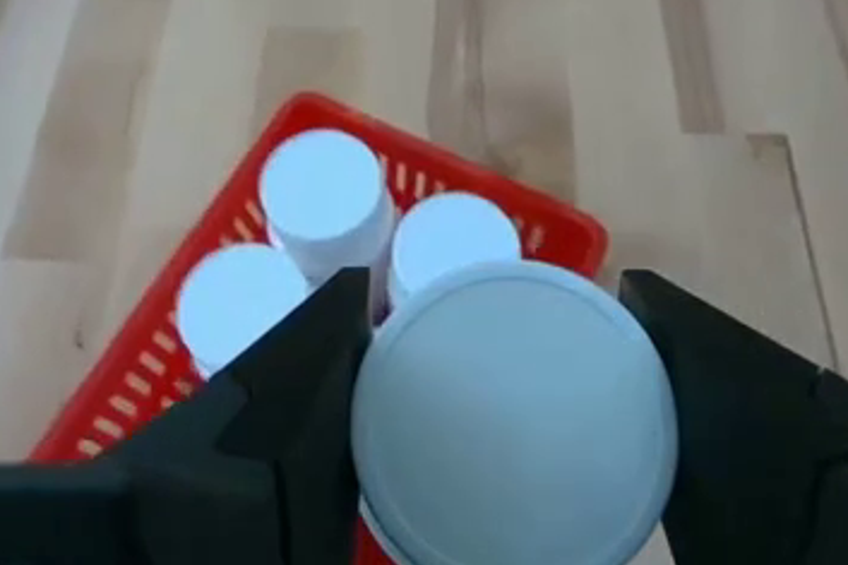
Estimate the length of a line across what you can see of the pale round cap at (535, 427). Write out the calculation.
True size ≈ 3.4 cm
Opposite edges: (354, 427), (676, 427)
Size in pixels = 676 - 354 = 322 px
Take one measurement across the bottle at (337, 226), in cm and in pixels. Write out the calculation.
True size ≈ 3.6 cm
Opposite edges: (267, 226), (392, 226)
Size in pixels = 392 - 267 = 125 px
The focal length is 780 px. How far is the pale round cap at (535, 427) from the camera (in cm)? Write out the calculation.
Depth = focal length × true size / size in pixels = 780 × 3.4 / 322 = 8.2 cm
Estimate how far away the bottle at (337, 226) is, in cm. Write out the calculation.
Depth = focal length × true size / size in pixels = 780 × 3.6 / 125 = 22.5 cm
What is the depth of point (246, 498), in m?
0.056
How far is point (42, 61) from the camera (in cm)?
33.4
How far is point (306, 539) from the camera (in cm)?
7.3
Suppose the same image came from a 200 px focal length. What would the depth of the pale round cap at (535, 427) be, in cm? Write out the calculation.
Depth = focal length × true size / size in pixels = 200 × 3.4 / 322 = 2.1 cm
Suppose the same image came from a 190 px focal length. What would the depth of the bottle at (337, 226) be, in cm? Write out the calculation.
Depth = focal length × true size / size in pixels = 190 × 3.6 / 125 = 5.5 cm
